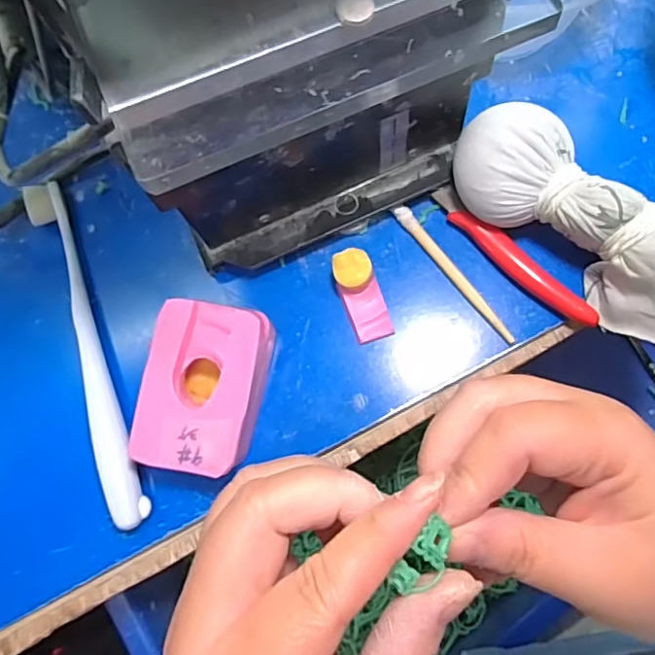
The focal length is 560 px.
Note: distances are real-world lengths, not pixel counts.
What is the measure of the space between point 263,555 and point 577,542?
0.091 metres

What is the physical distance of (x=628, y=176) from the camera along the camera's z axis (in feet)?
0.952

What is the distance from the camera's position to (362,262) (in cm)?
27.9

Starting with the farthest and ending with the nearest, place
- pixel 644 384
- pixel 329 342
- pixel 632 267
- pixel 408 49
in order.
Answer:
pixel 644 384 → pixel 329 342 → pixel 632 267 → pixel 408 49

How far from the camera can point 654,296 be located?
25.4 centimetres

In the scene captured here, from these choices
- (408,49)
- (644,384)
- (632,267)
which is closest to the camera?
(408,49)

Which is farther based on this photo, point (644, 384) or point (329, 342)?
point (644, 384)

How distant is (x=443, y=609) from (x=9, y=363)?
248 mm

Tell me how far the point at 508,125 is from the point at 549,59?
10.8 cm

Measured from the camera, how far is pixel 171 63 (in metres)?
0.161

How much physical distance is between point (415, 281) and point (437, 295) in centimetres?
1.4

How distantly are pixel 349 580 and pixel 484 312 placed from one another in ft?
0.542

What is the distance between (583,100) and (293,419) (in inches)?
9.75

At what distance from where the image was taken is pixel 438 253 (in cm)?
28.9

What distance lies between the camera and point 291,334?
0.962 feet

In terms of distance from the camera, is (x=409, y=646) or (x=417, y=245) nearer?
(x=409, y=646)

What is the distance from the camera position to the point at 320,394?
11.20 inches

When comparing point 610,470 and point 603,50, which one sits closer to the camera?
point 610,470

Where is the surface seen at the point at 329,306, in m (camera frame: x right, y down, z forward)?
(0.003, -0.013, 0.294)

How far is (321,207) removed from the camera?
29.1 cm

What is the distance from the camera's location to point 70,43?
14.8cm

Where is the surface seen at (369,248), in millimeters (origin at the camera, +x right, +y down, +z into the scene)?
(24, -45, 299)

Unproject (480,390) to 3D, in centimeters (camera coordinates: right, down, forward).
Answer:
(5.2, 2.0, 18.6)
